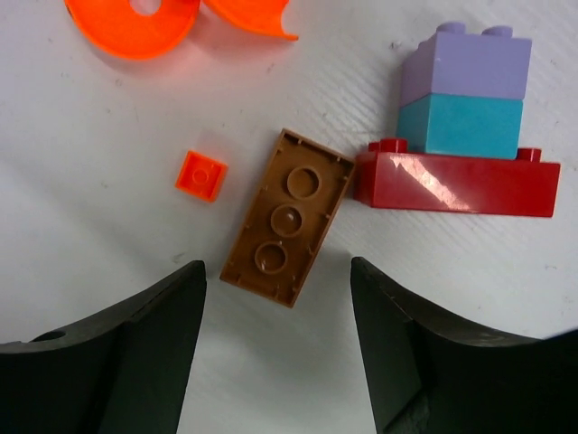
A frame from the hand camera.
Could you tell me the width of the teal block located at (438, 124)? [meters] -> 0.019m
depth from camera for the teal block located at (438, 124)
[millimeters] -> 116mm
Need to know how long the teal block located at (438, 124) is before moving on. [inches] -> 1.6in
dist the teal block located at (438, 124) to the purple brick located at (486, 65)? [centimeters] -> 2.4cm
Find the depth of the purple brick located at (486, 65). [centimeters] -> 11.3cm
